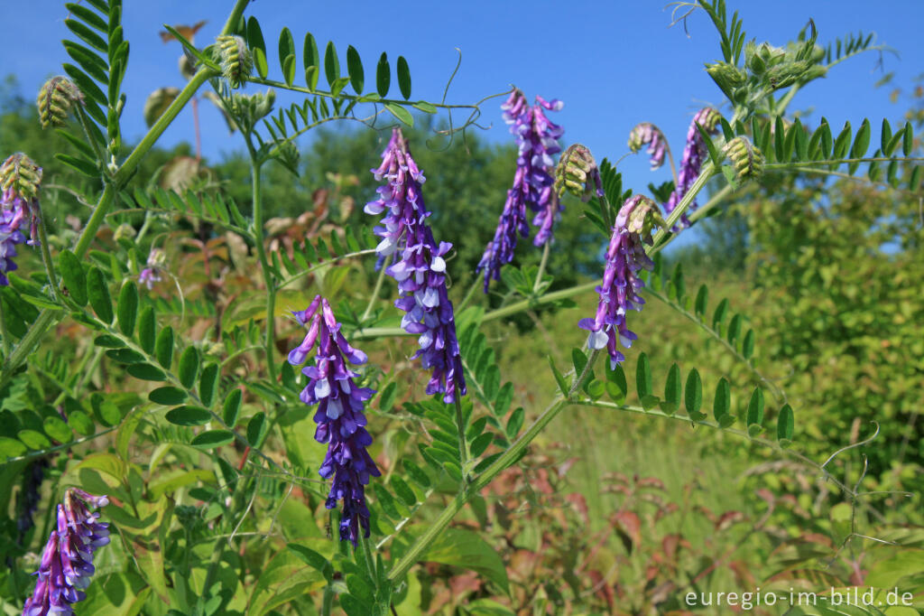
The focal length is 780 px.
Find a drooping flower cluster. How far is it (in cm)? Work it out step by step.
Position in the image: (417, 267)
Endpoints: (394, 128), (450, 400)
Span in pixels = sqrt((450 - 394)^2 + (400 - 128)^2) = 278 px
True span: about 7.3 cm
Distance = focal length * true span / span in pixels = 780 * 7.3 / 278 = 20.5 cm
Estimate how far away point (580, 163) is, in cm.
22.8
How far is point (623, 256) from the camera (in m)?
0.206
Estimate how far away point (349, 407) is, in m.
0.200
